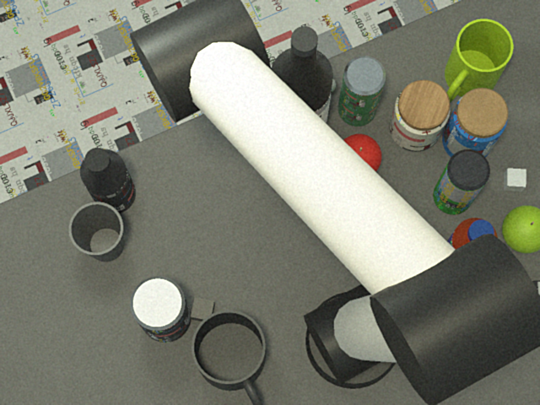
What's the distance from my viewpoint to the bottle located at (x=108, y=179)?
Along the camera's viewing axis, the bottle located at (x=108, y=179) is 1.4 meters out.

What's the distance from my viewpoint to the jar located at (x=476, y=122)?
Along the camera's viewing axis, the jar located at (x=476, y=122) is 1.4 meters out.

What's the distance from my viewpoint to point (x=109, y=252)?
Along the camera's viewing axis, point (x=109, y=252) is 1.4 meters out.

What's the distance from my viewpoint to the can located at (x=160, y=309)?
Along the camera's viewing axis, the can located at (x=160, y=309) is 1.4 meters out.

